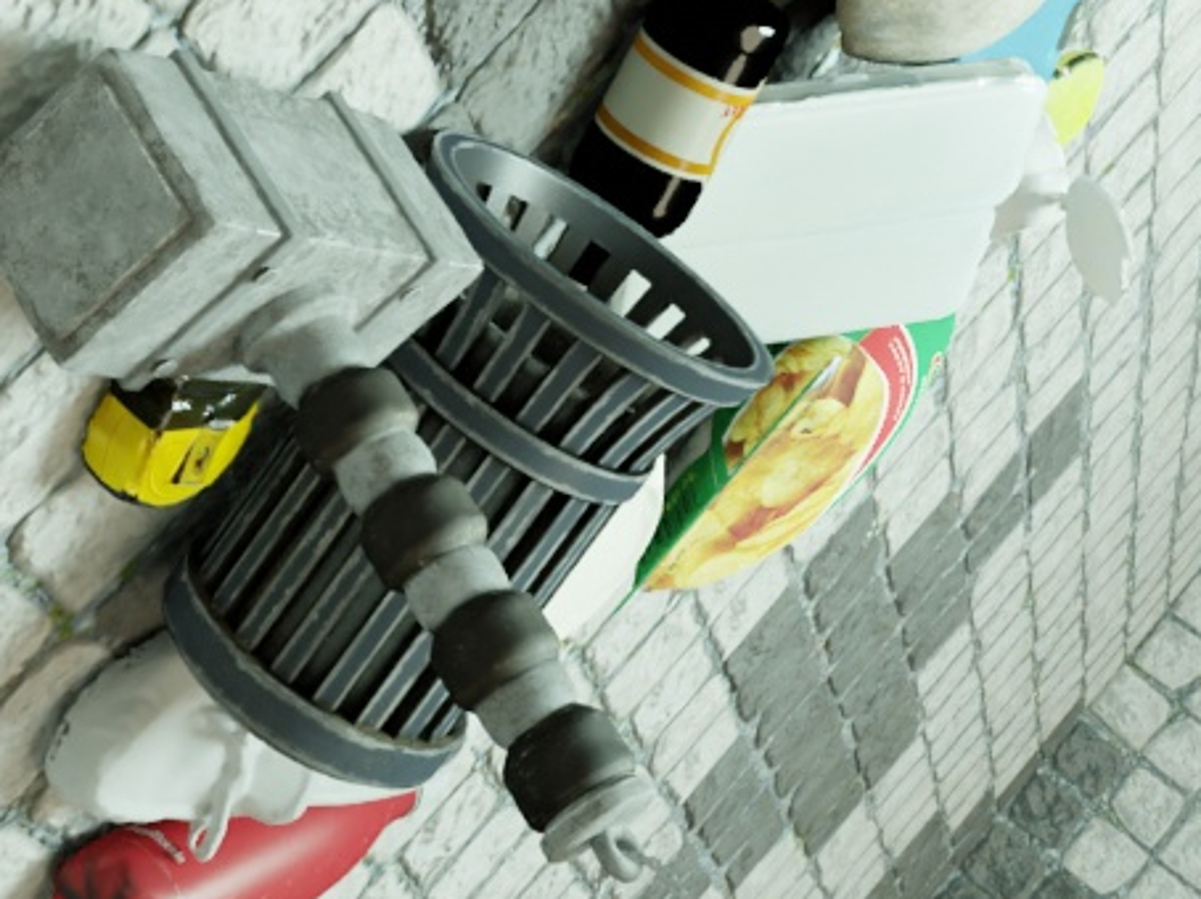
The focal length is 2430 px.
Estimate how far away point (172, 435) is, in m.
0.905
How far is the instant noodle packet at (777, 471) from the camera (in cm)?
137.2
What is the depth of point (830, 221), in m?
1.179
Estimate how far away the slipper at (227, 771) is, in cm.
110.4
